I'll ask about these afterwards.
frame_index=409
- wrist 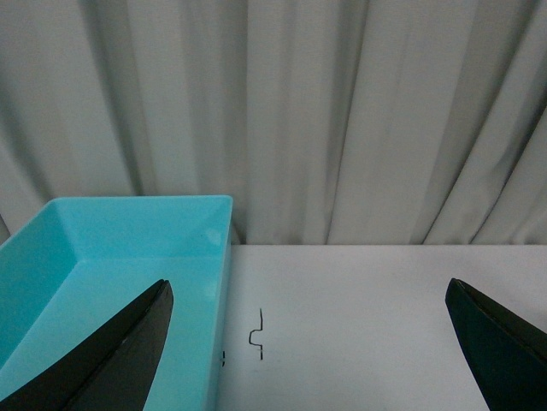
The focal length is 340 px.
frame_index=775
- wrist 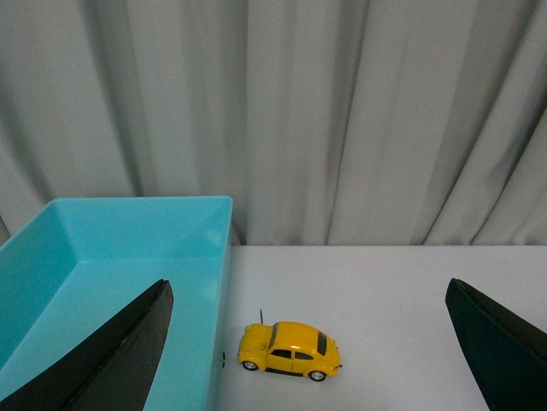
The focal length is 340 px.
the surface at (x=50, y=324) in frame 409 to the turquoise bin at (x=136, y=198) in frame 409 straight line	0.179 m
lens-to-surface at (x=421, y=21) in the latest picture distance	0.349 m
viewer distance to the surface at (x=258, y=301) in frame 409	0.435 m
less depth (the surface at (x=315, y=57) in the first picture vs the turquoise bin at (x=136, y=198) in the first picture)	The surface at (x=315, y=57) in the first picture
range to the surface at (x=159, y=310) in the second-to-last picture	0.090 m
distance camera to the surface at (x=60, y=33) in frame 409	0.353 m
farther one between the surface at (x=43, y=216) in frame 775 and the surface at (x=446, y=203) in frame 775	The surface at (x=446, y=203) in frame 775
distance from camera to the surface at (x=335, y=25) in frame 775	0.361 m
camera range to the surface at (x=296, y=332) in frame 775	0.350 m
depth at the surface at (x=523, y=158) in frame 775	0.446 m
